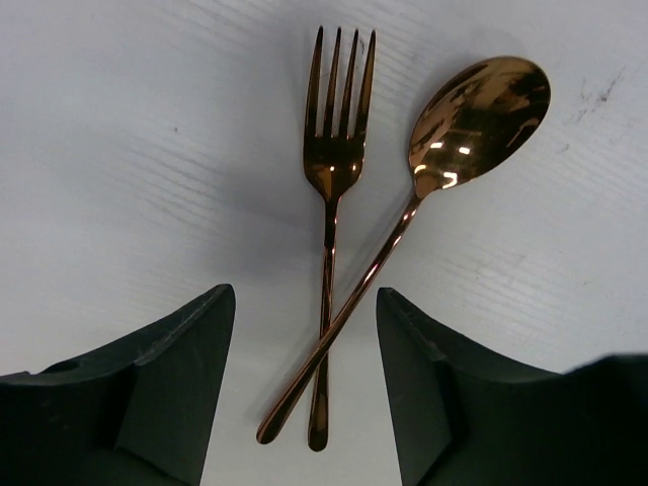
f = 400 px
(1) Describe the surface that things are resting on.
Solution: It is a whitish surface with faint grain-like lines and a few dark marks.
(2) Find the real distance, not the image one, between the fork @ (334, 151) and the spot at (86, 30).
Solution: approx. 93 millimeters
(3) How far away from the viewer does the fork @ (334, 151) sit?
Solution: approx. 151 millimeters
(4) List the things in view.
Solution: A fork, a spoon and two dark gripper fingers are in view.
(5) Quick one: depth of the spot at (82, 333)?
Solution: approx. 184 millimeters
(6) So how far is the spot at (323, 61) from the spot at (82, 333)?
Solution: approx. 161 millimeters
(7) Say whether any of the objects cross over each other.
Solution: Yes, two handles cross.
